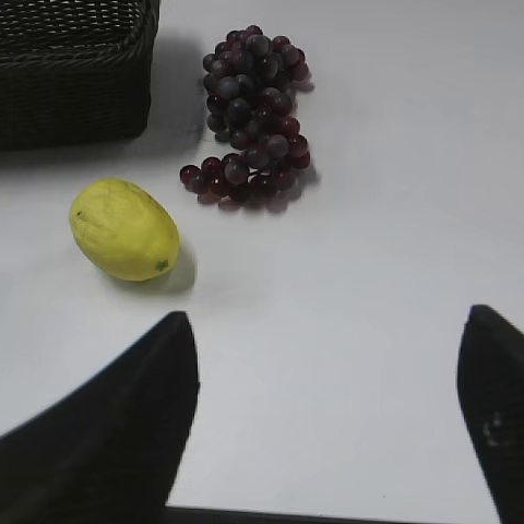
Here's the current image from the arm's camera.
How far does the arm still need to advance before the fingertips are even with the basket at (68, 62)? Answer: 314 mm
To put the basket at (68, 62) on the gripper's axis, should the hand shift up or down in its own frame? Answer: Up
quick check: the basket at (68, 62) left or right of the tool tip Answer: Left
